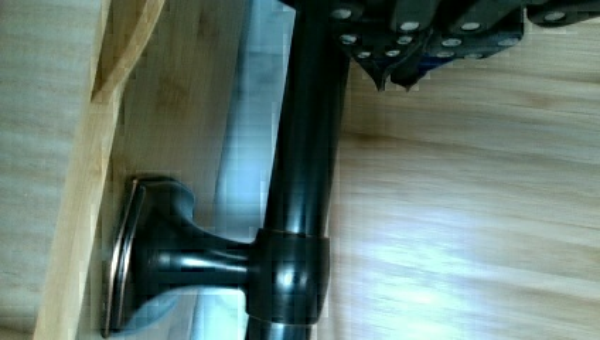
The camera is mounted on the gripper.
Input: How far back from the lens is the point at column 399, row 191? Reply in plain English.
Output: The point at column 399, row 191 sits about 20.6 cm away.
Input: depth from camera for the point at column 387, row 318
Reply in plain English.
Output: Roughly 20.2 cm.
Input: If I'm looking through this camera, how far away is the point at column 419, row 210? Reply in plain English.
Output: Roughly 20.4 cm.
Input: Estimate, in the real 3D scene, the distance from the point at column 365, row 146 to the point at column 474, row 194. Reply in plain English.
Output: About 5.5 cm apart.
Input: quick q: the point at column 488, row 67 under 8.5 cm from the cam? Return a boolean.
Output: False
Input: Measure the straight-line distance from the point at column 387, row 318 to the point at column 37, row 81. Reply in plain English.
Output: 21.5 cm
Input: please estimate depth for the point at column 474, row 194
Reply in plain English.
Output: 20.1 cm.
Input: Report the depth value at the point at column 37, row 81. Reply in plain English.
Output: The depth is 23.1 cm.
